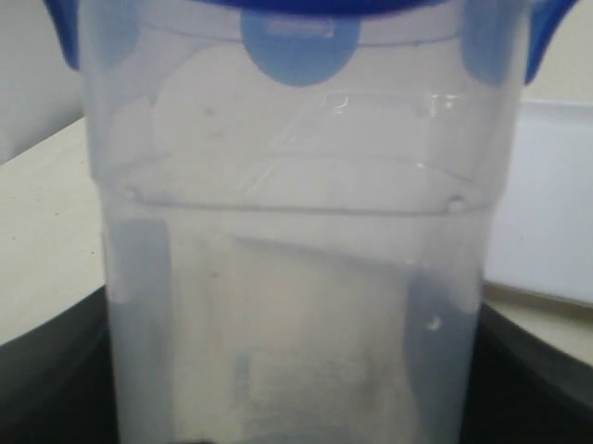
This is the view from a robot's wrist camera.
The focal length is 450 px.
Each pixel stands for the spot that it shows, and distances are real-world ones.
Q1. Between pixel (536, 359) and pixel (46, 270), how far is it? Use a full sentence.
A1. Taking depth into account, pixel (46, 270) and pixel (536, 359) are 279 millimetres apart.

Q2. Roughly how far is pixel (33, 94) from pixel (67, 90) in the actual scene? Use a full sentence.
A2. The actual distance between pixel (33, 94) and pixel (67, 90) is close to 34 millimetres.

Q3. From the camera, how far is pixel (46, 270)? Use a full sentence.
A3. Judging by eye, pixel (46, 270) is 280 millimetres from the camera.

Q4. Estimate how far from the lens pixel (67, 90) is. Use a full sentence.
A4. The depth of pixel (67, 90) is 445 millimetres.

